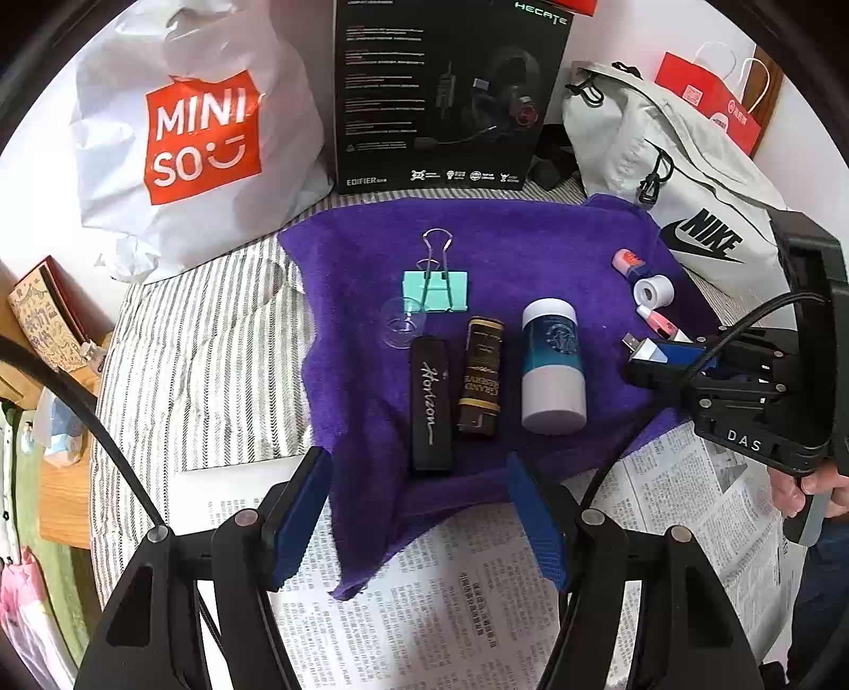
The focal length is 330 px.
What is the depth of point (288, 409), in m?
0.176
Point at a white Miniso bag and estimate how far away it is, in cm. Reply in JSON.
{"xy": [191, 133], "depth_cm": 12.2}
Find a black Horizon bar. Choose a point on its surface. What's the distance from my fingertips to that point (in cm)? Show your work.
Where the fingertips would meet: at (418, 453), depth: about 13.1 cm
Black Horizon bar: at (431, 404), depth: about 16.7 cm
Forward = object depth - fingertip depth = 16.7 - 13.1 = 3.6 cm
Right of the fingertips: about 0.7 cm
Down from the fingertips: about -1.7 cm
Distance = sqrt(forward^2 + right^2 + down^2) = sqrt(3.6^2 + 0.7^2 + (-1.7)^2) = 4.0 cm
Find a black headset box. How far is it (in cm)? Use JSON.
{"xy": [451, 91], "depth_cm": 20.6}
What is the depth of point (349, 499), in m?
0.115
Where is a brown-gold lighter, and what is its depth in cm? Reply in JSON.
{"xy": [481, 385], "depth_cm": 17.5}
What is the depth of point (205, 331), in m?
0.198
